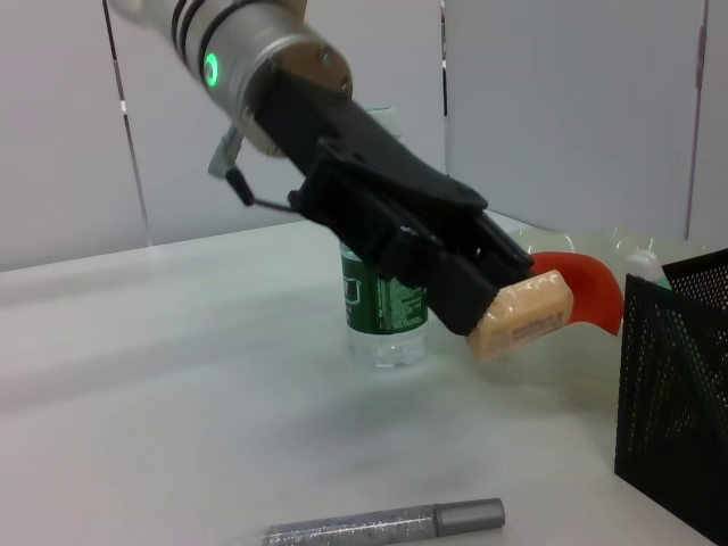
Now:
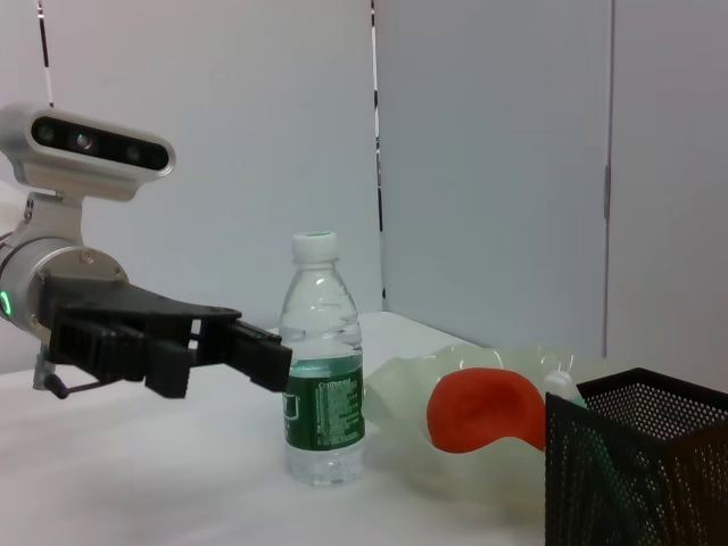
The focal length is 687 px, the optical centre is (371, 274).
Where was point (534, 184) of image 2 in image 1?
[616, 51]
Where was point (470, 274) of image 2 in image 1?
[540, 155]
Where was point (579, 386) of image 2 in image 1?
[664, 267]
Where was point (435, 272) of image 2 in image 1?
[502, 154]
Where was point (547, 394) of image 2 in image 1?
[628, 275]
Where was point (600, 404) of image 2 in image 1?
[685, 286]
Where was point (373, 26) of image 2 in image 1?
out of view
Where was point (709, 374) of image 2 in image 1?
out of view
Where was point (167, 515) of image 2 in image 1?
[234, 394]
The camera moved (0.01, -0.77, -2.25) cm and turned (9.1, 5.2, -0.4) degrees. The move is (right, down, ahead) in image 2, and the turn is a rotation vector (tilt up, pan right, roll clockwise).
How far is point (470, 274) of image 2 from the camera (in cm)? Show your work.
In image 1: (540, 155)
Lens distortion: small
Corrected for the turn = (540, 155) rotated by (-9.1, -5.2, 0.4) degrees = (474, 267)
Parallax in y = 267 − 274 = -7 px, too small to triangulate
Depth ≈ 81.9 cm
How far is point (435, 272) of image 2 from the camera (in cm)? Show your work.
In image 1: (502, 154)
Lens distortion: small
Corrected for the turn = (502, 154) rotated by (-9.1, -5.2, 0.4) degrees = (437, 266)
Parallax in y = 266 − 272 = -6 px, too small to triangulate
Depth ≈ 88.4 cm
